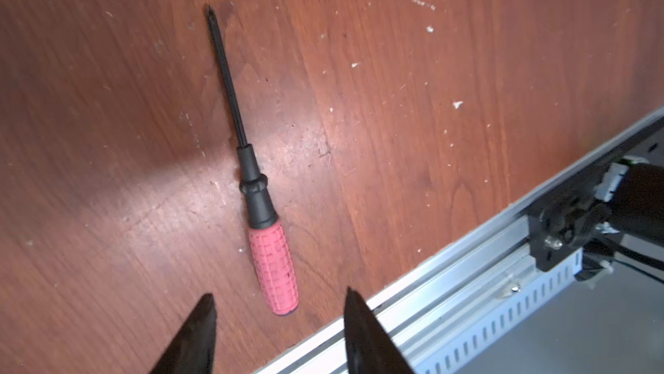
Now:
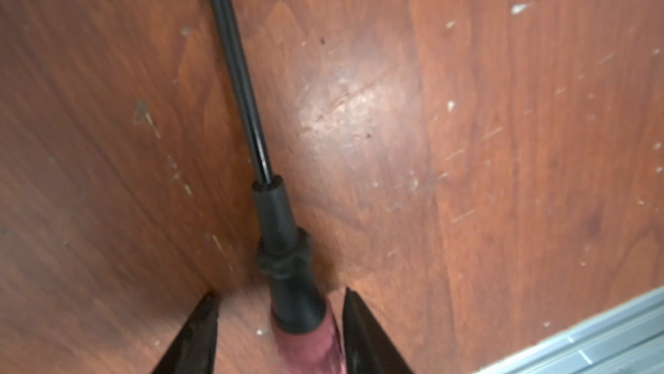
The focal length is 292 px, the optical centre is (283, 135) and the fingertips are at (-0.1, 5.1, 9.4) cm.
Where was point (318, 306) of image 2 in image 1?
[273, 217]
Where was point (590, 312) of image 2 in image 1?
[444, 242]
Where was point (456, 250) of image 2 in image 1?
[350, 194]
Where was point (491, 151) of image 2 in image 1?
[357, 134]
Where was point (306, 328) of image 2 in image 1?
[267, 225]
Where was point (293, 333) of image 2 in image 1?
[261, 231]
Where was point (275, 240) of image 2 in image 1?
[249, 177]
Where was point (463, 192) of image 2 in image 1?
[347, 157]
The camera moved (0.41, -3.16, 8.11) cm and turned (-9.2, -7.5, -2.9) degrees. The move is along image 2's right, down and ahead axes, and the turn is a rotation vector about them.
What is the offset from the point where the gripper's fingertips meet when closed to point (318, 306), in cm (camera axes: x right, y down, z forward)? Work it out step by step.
Same point in image 1: (273, 217)
Lens distortion: small
With the camera's turn undone = (273, 217) rotated by (9.2, 7.5, 2.9) degrees = (308, 169)
Shift in y = 169 - 306 = -137 px
Pixels from centre = 169 - 135 = 34 px
Depth = (focal length * move down - pixels from centre * move ahead) / shift = (292 * (-3.16) - 34 * 8.11) / (-137) = (-922.72 - 275.74) / (-137) = -1198.46 / (-137) = 8.7 cm
Right of the camera: about 1.0 cm
Down from the camera: about 4.8 cm
Offset = (right, down, depth) - fingertips = (1.0, 4.8, 8.7) - (-0.1, 5.1, 9.4) = (1.1, -0.3, -0.7) cm
Between the fingers? yes
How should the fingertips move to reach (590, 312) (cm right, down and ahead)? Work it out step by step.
Same point in image 1: (444, 242)
Lens distortion: small
With the camera's turn undone = (444, 242) rotated by (9.2, 7.5, 2.9) degrees = (484, 207)
Shift in x = 484 - 590 = -106 px
Pixels from centre = 484 - 283 = 201 px
Depth = (focal length * move right - pixels from centre * move ahead) / shift = (292 * 0.41 - 201 * 8.11) / (-106) = (119.72 - 1630.11) / (-106) = -1510.39 / (-106) = 14.2 cm
Right of the camera: about 15.1 cm
Down from the camera: about 8.0 cm
Offset = (right, down, depth) - fingertips = (15.1, 8.0, 14.2) - (-0.1, 5.1, 9.4) = (15.2, 2.9, 4.8) cm
Between the fingers? no
